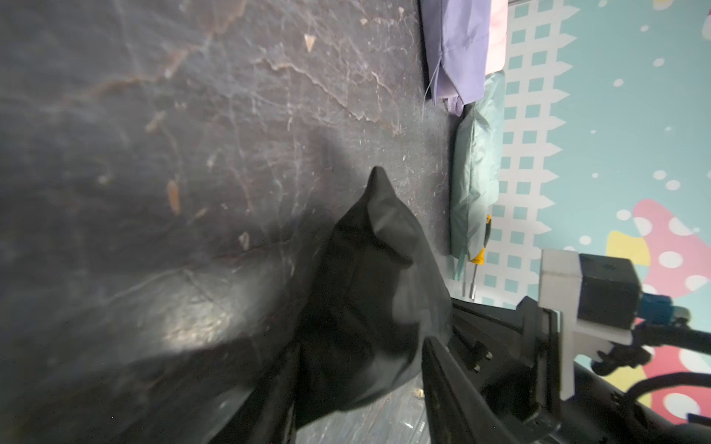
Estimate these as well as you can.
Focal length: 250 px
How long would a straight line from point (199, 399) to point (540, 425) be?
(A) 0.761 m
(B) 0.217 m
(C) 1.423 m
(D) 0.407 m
(B) 0.217 m
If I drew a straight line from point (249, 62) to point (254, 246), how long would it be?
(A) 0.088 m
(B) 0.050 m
(B) 0.050 m
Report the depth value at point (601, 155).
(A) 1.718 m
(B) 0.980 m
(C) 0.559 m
(C) 0.559 m
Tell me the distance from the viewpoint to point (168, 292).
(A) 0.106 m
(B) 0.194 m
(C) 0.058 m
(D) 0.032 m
(C) 0.058 m
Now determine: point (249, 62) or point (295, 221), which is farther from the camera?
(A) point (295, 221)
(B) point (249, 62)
(A) point (295, 221)
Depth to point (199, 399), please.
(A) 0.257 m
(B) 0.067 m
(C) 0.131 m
(B) 0.067 m
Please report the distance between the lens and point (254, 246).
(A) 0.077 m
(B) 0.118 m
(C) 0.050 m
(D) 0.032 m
(A) 0.077 m
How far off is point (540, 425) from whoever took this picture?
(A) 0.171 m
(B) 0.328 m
(A) 0.171 m
